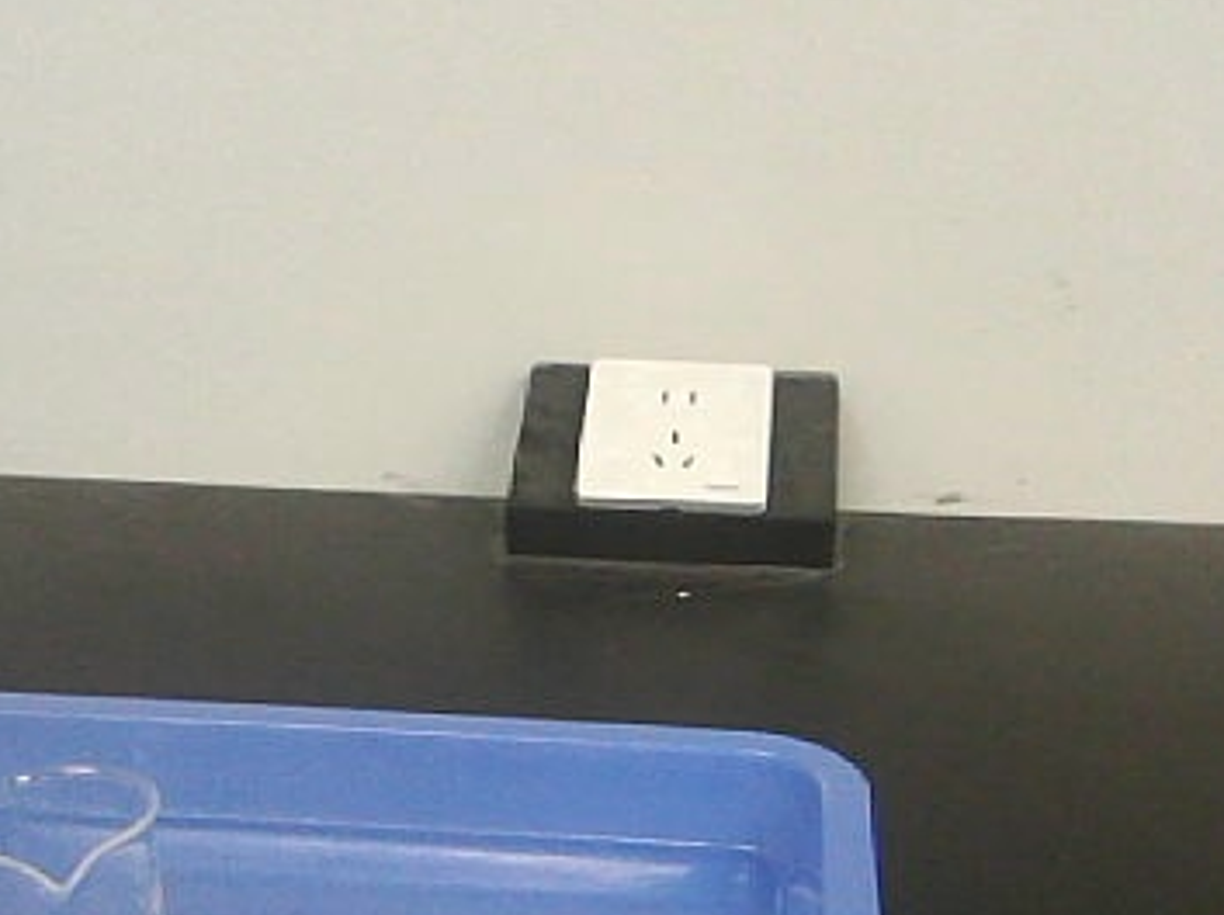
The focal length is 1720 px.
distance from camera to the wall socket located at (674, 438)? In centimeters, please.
78.2 cm
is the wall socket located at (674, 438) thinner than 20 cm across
Yes
